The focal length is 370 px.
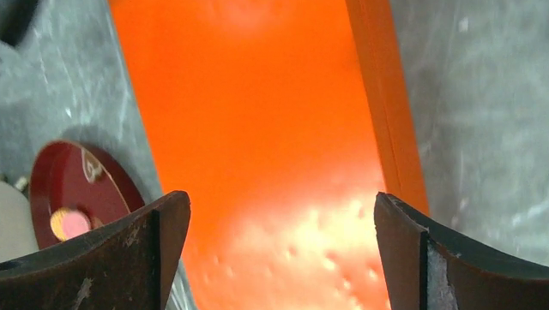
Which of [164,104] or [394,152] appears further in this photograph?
[164,104]

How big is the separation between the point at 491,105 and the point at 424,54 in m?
0.05

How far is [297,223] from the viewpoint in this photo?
0.25 meters

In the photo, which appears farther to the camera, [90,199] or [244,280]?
[90,199]

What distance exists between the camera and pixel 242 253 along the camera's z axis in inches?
11.29

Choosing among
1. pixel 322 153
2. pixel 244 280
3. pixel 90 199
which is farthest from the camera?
pixel 90 199

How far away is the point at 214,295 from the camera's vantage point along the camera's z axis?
0.32 metres

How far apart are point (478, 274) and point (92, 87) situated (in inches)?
20.29

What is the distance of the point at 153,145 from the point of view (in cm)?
32.4

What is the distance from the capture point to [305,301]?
0.847ft

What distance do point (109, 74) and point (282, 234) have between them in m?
0.33

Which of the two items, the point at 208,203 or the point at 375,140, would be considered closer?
the point at 375,140

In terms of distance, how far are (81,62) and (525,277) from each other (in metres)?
0.54

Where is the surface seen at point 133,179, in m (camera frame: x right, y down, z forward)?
(-0.175, 0.030, 0.472)

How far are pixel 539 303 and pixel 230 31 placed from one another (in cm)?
23.2

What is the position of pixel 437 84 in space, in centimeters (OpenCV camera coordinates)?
(10.9, -4.7, 24.2)

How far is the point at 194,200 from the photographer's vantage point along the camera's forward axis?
0.31 meters

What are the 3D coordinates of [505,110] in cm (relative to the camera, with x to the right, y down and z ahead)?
(14.3, -2.8, 22.1)

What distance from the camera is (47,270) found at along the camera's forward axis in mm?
73

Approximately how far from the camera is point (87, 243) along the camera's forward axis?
92 millimetres

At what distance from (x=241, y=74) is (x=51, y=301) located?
19.9 cm

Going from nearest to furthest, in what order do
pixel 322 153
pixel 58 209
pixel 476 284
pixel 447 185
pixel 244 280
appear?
pixel 476 284 < pixel 322 153 < pixel 447 185 < pixel 244 280 < pixel 58 209

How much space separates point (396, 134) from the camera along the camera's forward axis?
0.23m
